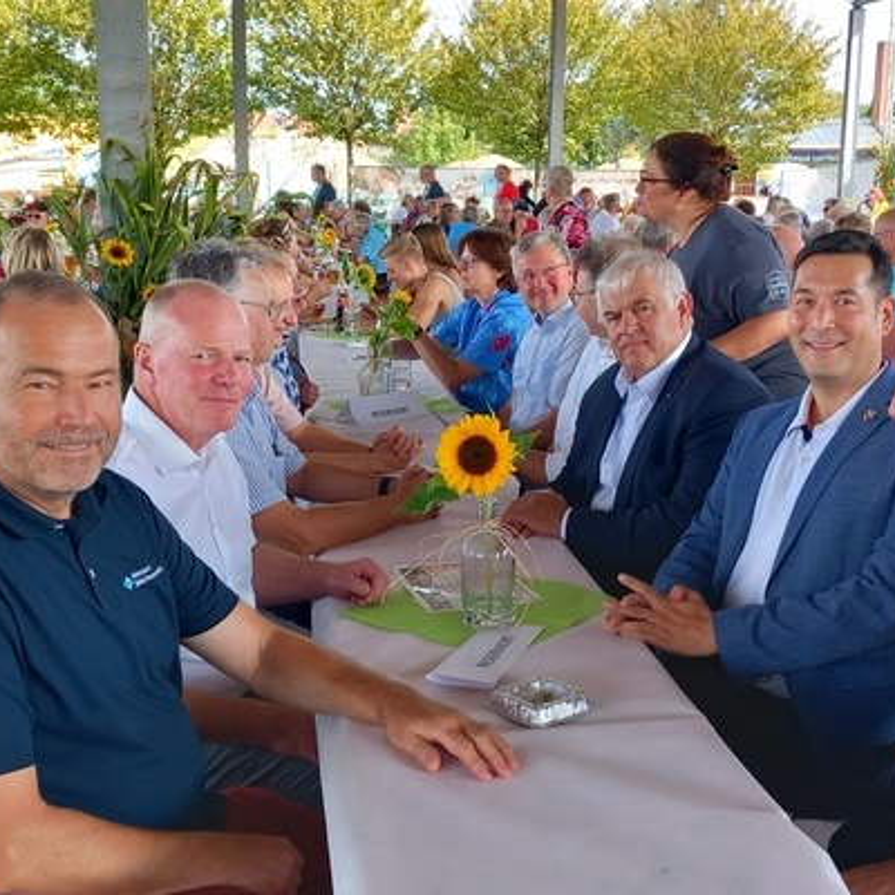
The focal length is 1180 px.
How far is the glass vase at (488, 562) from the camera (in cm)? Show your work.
Opposite edges: (489, 496), (489, 629)
Real span ≈ 24.3 cm
Span in the image = 629 − 496 = 133 px
Depth = focal length × real span / span in the image = 1180 × 24.3 / 133 = 215.6 cm
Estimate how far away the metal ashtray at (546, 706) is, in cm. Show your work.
Opposite edges: (490, 708), (587, 696)
Real span ≈ 14.4 cm
Span in the image = √((587 − 490)² + (708 − 696)²) = 98 px
Depth = focal length × real span / span in the image = 1180 × 14.4 / 98 = 173.4 cm
